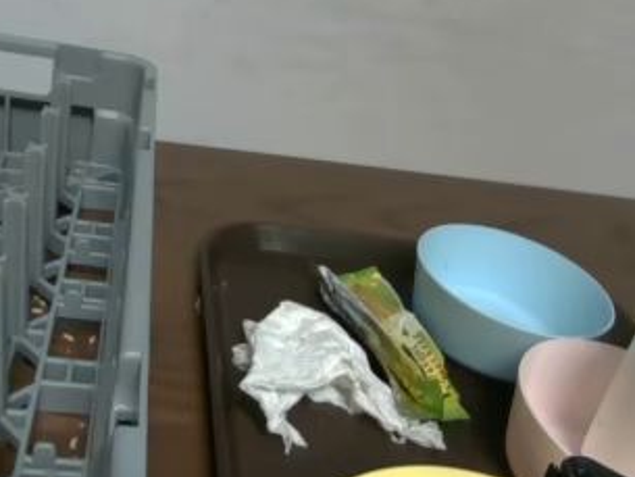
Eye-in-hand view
Looking at this photo, what's the depth of the spot at (x=167, y=144) (cm)? Say it as you would aloud.
sixty centimetres
From the camera, how far is the spot at (x=302, y=423) (cm)? Say it as you would aloud.
thirty-four centimetres
Can you see whether the spot at (x=150, y=9) or the spot at (x=608, y=234) is farther from the camera?
the spot at (x=608, y=234)
What is the distance between the spot at (x=150, y=9) and the spot at (x=429, y=109), measured point to point (cm)? Say it as you would aloud.
twenty-seven centimetres
camera to the spot at (x=15, y=423) distance pls
Measure in cm. Say it as you would aloud.
twenty-seven centimetres
